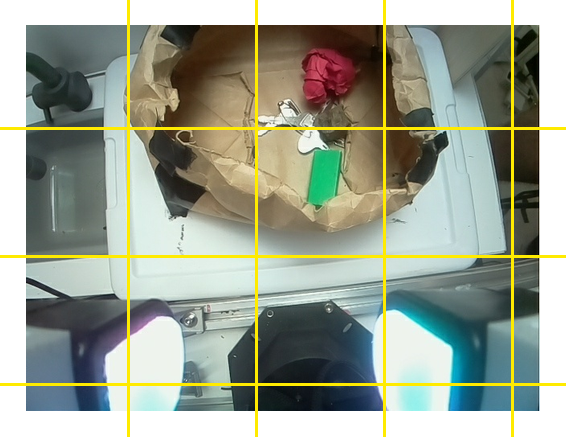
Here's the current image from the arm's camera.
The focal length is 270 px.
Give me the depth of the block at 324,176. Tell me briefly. Estimated at 10.9 in.
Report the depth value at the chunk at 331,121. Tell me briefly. Close to 10.5 in.
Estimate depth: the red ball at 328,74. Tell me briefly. About 10.5 in from the camera.
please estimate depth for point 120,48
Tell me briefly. Maybe 11.3 in.
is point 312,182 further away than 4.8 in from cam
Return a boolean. true
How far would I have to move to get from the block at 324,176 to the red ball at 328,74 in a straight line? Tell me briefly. Roughly 4.1 in.
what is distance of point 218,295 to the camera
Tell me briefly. 10.9 in, roughly.
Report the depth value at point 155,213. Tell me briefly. Close to 11.2 in.
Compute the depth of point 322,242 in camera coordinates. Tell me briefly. Close to 11.0 in.
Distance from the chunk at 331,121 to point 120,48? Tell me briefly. About 10.1 in.
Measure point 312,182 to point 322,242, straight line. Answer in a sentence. My estimate is 2.5 in.
